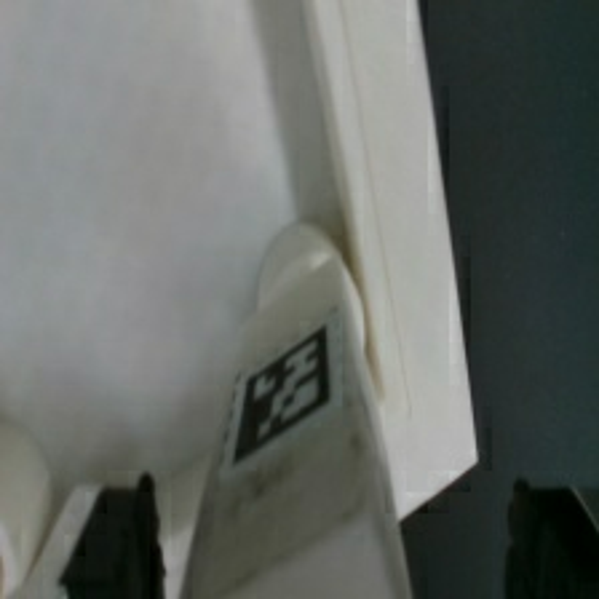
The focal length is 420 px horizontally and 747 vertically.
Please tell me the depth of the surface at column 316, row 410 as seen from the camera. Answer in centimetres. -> 7.8
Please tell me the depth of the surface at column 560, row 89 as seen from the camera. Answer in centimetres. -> 16.2
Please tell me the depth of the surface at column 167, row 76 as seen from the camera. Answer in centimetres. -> 13.8
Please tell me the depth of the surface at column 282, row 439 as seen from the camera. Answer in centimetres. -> 7.8
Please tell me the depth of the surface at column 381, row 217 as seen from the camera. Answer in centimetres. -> 12.9
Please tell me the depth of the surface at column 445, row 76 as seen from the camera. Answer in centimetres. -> 15.4
